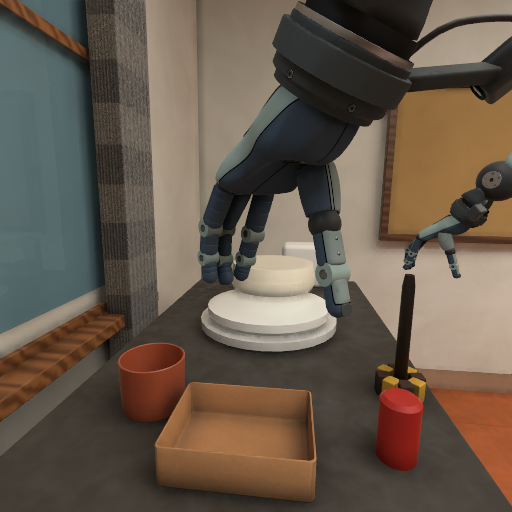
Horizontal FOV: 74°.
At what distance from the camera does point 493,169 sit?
0.582 metres

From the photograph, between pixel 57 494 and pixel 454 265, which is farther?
pixel 454 265

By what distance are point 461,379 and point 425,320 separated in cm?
46.4

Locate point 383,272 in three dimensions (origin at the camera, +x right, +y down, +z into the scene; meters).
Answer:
(0.808, 0.105, 2.140)

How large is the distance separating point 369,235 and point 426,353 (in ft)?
2.845

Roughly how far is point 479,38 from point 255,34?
1.244 m

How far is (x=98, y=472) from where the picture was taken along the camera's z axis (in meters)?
0.448

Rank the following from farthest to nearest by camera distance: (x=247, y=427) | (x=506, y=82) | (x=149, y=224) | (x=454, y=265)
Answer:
(x=149, y=224) > (x=454, y=265) > (x=247, y=427) > (x=506, y=82)

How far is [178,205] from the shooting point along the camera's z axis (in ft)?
5.894

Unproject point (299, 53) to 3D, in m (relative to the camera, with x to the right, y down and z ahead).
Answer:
(0.017, -0.081, 0.135)

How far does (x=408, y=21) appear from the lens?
0.143 m

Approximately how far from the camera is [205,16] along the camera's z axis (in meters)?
1.997

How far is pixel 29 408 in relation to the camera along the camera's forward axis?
0.807 meters

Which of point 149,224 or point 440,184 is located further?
point 440,184

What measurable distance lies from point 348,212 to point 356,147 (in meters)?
0.389

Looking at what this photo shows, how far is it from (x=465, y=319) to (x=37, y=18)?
2461 millimetres

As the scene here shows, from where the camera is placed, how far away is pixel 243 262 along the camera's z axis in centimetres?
25.7

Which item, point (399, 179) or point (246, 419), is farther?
point (399, 179)

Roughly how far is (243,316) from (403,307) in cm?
38.1

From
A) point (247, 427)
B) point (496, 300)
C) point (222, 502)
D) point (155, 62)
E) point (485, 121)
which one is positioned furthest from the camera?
point (496, 300)

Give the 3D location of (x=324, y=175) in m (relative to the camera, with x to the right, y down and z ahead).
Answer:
(0.038, -0.045, 0.189)

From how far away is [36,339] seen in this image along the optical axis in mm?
794

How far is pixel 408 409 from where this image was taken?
0.445m
